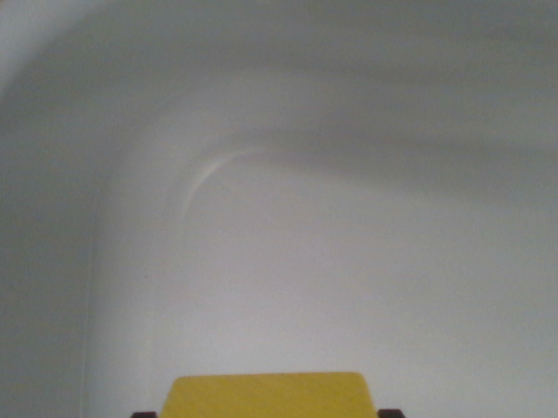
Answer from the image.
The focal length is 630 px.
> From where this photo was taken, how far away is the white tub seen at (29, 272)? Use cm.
22.6 cm
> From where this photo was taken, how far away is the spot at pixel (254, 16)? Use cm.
20.9 cm
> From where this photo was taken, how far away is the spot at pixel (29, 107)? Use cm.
19.1 cm
